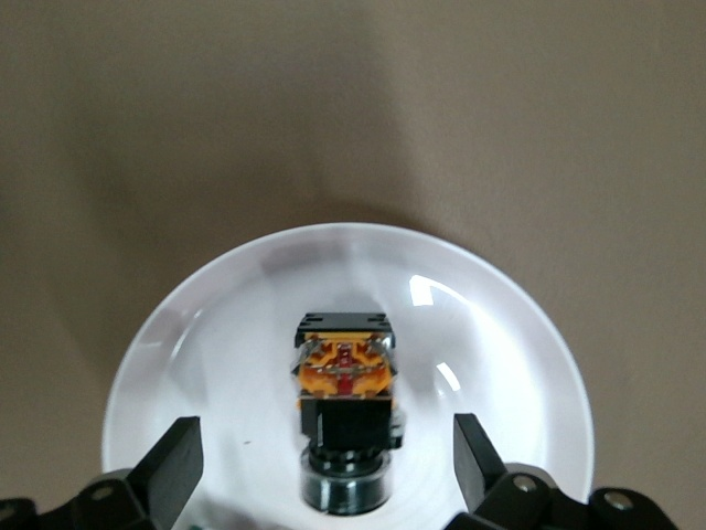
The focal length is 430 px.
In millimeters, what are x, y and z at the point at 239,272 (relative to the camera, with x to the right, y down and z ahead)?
(-43, 2, 158)

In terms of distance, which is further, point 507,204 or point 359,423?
point 507,204

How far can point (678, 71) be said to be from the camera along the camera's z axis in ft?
0.525

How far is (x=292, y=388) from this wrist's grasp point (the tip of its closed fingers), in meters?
0.020

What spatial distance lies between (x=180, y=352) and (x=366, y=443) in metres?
0.080

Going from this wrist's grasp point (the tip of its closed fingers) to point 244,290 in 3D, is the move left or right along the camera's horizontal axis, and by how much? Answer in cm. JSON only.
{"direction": "left", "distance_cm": 3.2}

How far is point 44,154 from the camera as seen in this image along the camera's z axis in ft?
0.532

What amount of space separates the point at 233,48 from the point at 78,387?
149 mm

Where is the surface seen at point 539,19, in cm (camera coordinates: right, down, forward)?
(6.9, -9.2, 15.7)

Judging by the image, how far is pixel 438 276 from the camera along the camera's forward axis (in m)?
0.160

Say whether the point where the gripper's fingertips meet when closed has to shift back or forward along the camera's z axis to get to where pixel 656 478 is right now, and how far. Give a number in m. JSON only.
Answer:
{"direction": "forward", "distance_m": 0.019}

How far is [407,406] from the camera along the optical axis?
17.2 centimetres

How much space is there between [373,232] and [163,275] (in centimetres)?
8.5

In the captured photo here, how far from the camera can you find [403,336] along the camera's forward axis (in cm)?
16.8

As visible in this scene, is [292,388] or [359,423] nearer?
[359,423]

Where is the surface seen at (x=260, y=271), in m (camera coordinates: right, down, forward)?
(-0.035, 0.002, 0.160)

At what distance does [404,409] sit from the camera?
17.2cm

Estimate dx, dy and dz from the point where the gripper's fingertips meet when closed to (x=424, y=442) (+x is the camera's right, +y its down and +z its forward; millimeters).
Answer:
(39, 12, 11)

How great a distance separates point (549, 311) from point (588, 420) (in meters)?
0.042

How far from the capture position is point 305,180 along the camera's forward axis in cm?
16.5

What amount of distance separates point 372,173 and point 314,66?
4.5 centimetres

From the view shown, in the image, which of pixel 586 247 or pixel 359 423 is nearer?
pixel 359 423

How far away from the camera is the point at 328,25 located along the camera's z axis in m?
0.157

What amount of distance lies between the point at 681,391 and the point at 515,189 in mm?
112

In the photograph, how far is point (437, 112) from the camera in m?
0.161
